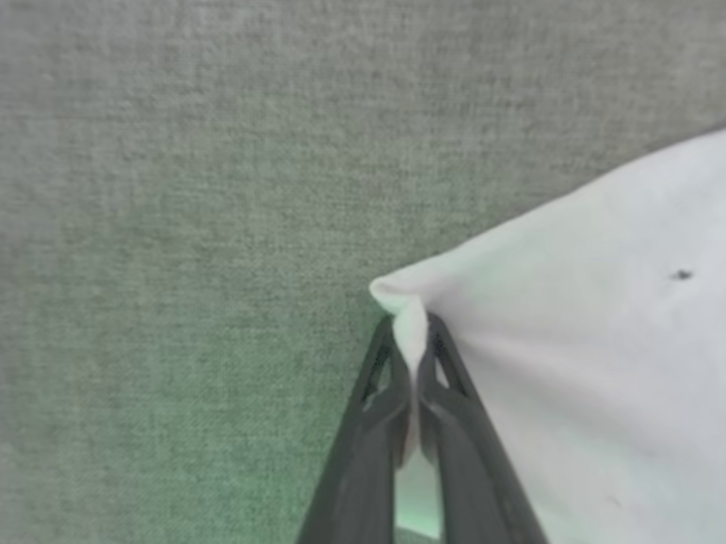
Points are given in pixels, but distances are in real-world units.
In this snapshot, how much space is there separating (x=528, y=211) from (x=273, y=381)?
0.07m

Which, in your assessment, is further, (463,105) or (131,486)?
(131,486)

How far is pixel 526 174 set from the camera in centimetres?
10.1

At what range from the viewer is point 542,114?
0.10 metres

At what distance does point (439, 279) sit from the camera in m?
0.10

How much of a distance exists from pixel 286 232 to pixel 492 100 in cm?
5.5

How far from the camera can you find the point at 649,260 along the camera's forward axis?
0.09m

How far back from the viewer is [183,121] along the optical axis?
0.11 metres

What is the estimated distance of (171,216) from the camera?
11.0 cm

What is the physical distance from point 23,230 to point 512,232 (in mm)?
112

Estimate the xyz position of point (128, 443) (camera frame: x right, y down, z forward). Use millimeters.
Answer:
(-57, 42, 120)

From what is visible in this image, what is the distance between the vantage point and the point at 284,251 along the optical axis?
108 mm

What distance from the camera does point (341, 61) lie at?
101mm

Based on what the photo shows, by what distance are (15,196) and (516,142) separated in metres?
0.12

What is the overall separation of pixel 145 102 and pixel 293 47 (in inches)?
1.38

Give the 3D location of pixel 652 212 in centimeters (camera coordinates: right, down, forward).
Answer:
(6.1, -1.3, 9.2)

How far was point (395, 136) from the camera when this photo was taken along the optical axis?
0.335 feet

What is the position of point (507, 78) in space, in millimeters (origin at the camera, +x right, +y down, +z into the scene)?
(32, -43, 98)

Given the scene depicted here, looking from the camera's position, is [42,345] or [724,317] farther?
[42,345]

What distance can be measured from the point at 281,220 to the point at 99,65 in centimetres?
5.2
